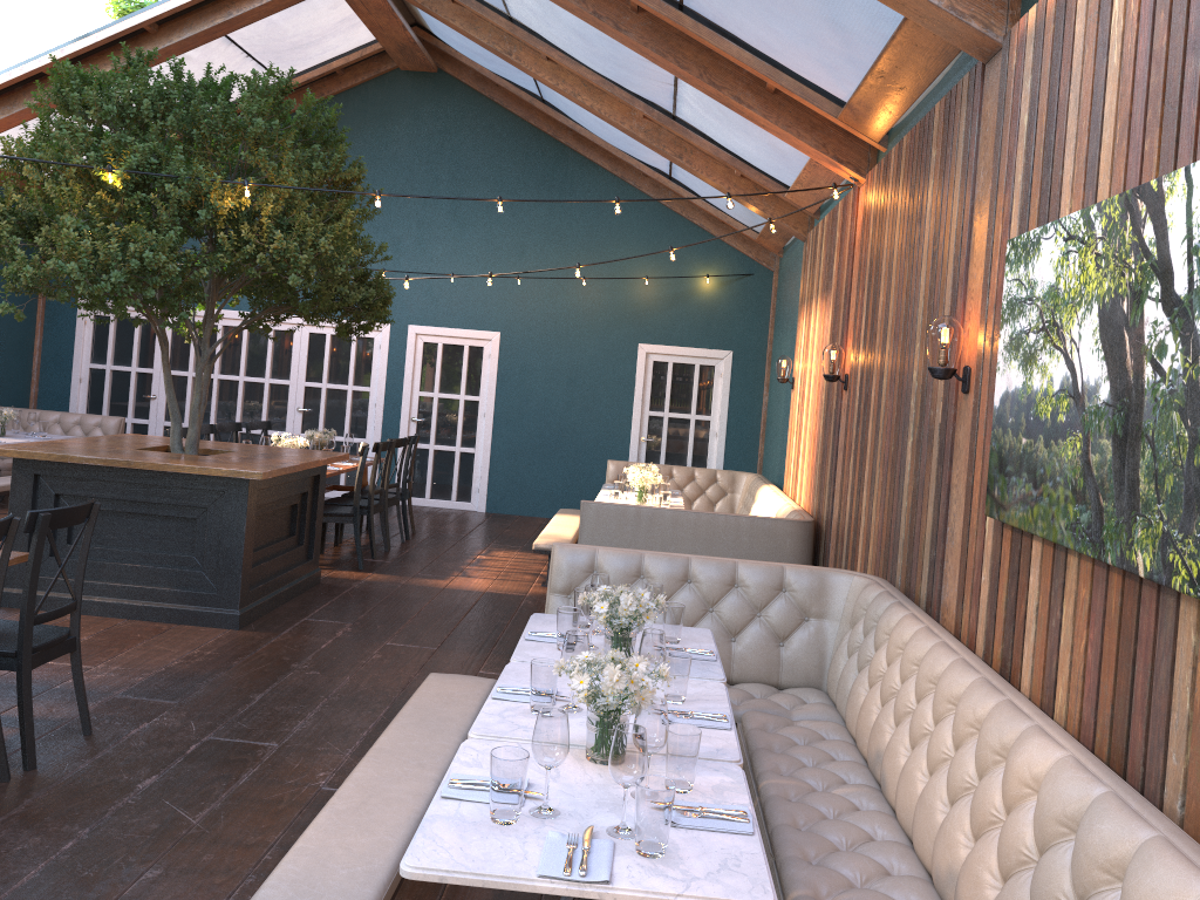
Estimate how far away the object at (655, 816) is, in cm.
232.0
